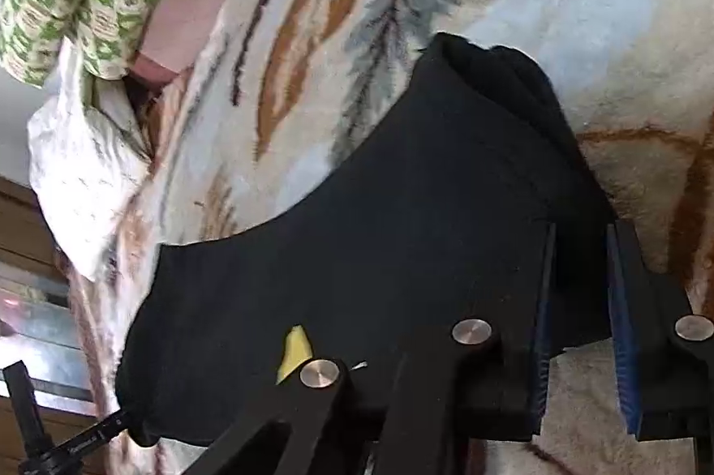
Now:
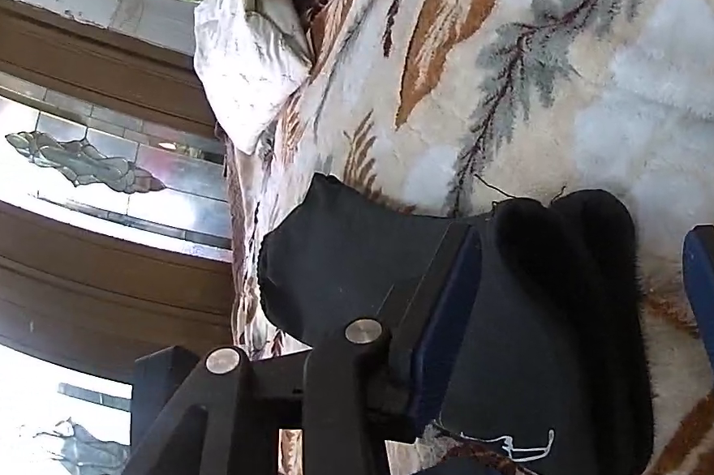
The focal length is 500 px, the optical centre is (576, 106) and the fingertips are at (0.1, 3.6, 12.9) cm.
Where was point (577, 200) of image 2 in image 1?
[495, 53]
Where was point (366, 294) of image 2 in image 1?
[245, 343]
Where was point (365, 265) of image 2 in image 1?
[236, 315]
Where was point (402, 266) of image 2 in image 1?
[278, 282]
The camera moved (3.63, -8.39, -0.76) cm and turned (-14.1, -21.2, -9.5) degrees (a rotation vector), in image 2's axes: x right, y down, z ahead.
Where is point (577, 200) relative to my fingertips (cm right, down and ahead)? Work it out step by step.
Same point in image 1: (495, 53)
Lens distortion: small
Corrected for the turn = (495, 53) rotated by (14.1, 21.2, 9.5) degrees = (705, -78)
Disparity in y = -78 − 200 = -278 px
Pixels from centre = -78 − 106 = -184 px
Depth = (focal length × move down − pixels from centre × move ahead) ÷ disparity = (500 × (-8.39) − (-184) × (-0.76)) ÷ (-278) = (-4195 − 139.84) ÷ (-278) = -4334.84 ÷ (-278) = 15.6 cm
Right of the camera = (x − centre x) × depth ÷ focal length = (577 − 576) × 15.6 ÷ 500 = 0.0 cm
Down from the camera = (y − centre y) × depth ÷ focal length = (200 − 106) × 15.6 ÷ 500 = 2.9 cm
From the fingertips = (right, down, depth) − fingertips = (0.0, 2.9, 15.6) − (0.1, 3.6, 12.9) = (-0.1, -0.7, 2.7) cm
Would closing now pinch that exact spot? no
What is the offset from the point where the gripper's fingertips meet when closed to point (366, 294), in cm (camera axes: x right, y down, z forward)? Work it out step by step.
Same point in image 1: (245, 343)
Lens distortion: significant, but it mostly cancels in the depth
Corrected for the turn = (245, 343) rotated by (14.1, 21.2, 9.5) degrees = (461, 150)
Disparity in y = 150 − 294 = -144 px
Pixels from centre = 150 − 106 = 44 px
Depth = (focal length × move down − pixels from centre × move ahead) ÷ disparity = (500 × (-8.39) − 44 × (-0.76)) ÷ (-144) = (-4195 − (-33.44)) ÷ (-144) = -4161.56 ÷ (-144) = 28.9 cm
Right of the camera ≈ -13.8 cm
Down from the camera ≈ 12.4 cm
From the fingertips = (right, down, depth) − fingertips = (-13.8, 12.4, 28.9) − (0.1, 3.6, 12.9) = (-13.9, 8.8, 16.0) cm
Would closing now pinch that exact spot? no
